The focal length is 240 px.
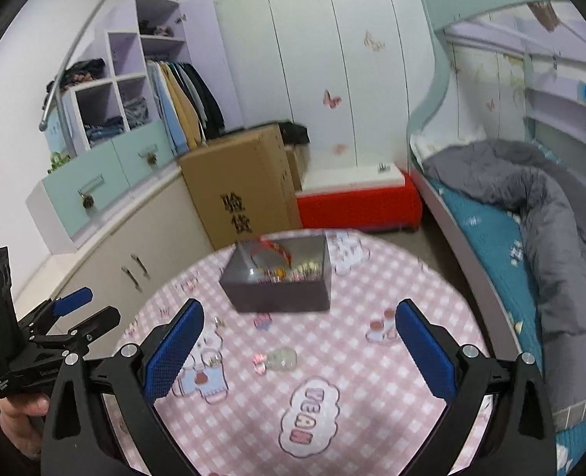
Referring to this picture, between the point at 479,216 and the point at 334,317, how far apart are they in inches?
35.81

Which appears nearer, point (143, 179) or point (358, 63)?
point (143, 179)

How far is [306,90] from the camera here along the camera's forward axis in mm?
1340

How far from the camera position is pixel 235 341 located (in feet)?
0.997

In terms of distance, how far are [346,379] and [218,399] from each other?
0.506 ft

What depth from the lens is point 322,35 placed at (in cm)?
108.8

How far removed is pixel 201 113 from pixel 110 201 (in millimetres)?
783

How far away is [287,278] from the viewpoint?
0.377m

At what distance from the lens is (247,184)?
1020 mm

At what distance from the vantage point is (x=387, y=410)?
185mm

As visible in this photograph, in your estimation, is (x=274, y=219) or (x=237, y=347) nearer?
(x=237, y=347)

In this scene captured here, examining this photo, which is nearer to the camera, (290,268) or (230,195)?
(290,268)

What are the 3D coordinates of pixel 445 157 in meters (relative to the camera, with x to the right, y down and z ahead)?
(0.867, -0.461, 1.108)

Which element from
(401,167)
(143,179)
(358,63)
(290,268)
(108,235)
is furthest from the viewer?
(401,167)

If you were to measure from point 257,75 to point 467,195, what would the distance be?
1.437m

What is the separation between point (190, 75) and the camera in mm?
1106

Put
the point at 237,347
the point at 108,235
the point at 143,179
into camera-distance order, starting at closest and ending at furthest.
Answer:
the point at 237,347, the point at 108,235, the point at 143,179

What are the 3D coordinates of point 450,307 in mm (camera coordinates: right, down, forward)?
(211, 94, 261)

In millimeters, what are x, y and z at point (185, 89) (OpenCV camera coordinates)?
(-619, -843, 1066)

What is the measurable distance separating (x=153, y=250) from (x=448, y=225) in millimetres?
1295

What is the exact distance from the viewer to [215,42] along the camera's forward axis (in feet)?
3.646

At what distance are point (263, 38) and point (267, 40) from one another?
0.123 feet

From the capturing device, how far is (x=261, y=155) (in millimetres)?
933
